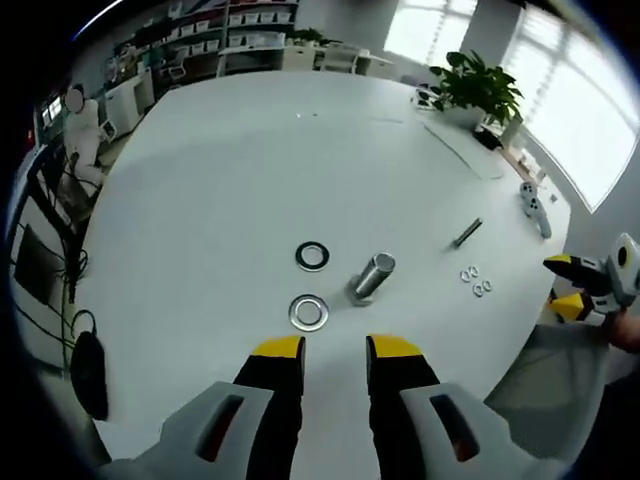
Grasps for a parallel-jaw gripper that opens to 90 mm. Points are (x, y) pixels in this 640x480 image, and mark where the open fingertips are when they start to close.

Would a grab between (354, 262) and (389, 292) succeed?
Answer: Yes

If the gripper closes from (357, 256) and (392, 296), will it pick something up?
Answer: Yes

